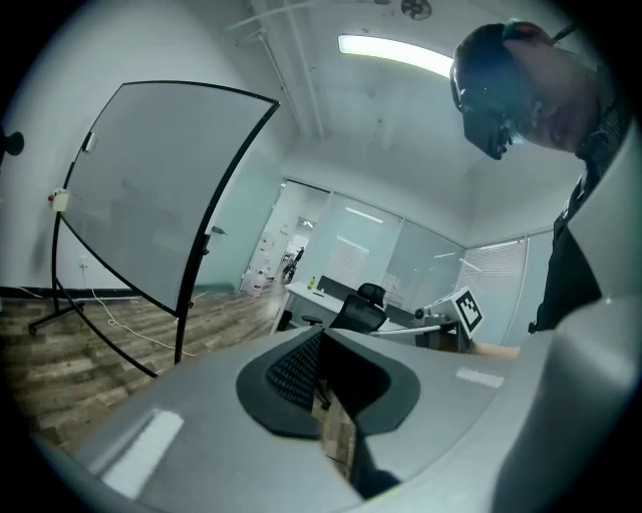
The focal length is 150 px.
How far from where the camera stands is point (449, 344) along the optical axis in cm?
16.5

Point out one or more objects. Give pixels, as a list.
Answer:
- white desk (321,296)
- whiteboard (161,190)
- black office chair (363,306)

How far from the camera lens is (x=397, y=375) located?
51 mm

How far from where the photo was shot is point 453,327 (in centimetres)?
16.8

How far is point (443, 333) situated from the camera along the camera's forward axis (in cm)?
17.3

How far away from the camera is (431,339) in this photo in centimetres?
17.6

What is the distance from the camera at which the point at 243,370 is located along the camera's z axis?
0.053m

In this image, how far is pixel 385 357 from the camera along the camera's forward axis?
66 mm

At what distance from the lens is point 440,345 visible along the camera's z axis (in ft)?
0.556
